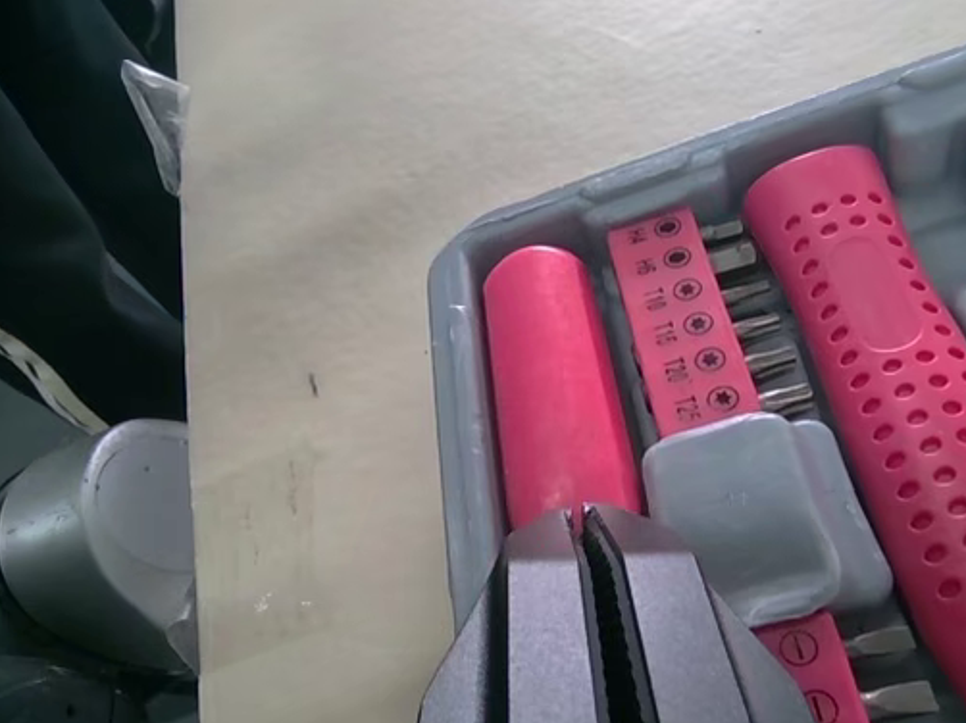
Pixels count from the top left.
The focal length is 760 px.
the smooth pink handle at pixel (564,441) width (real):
2 cm
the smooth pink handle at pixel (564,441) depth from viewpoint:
12 cm
